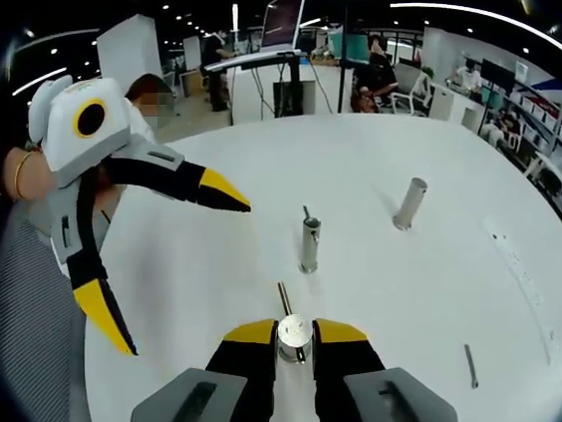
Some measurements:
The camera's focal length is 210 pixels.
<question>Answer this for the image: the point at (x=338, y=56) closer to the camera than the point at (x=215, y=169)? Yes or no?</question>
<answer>no</answer>
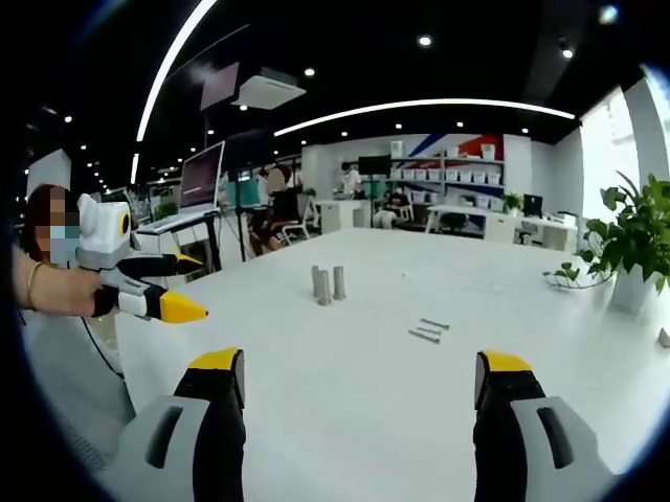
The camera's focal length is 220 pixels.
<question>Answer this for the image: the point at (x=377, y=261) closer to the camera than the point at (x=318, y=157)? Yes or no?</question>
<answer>yes</answer>
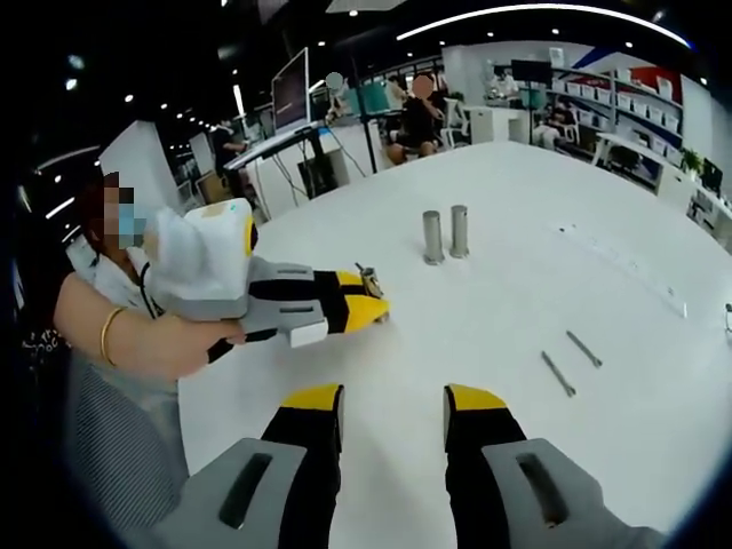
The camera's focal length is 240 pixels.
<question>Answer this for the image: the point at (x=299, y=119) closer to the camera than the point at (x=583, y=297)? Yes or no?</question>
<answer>no</answer>
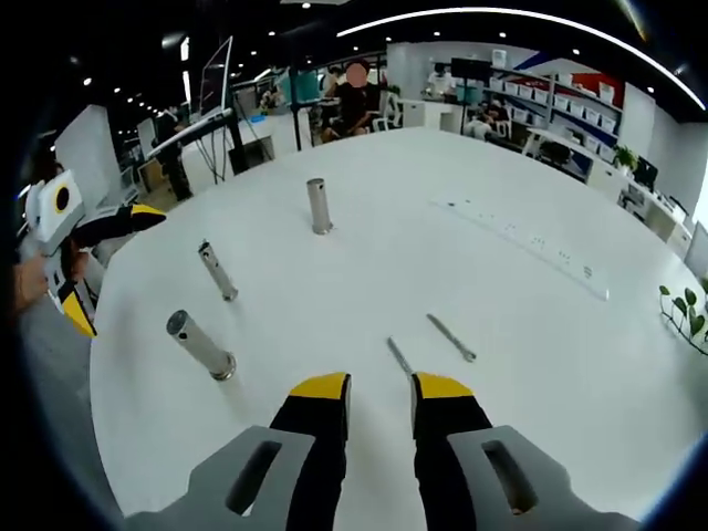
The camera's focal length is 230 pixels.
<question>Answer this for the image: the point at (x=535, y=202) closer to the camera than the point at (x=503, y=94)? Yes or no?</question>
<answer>yes</answer>
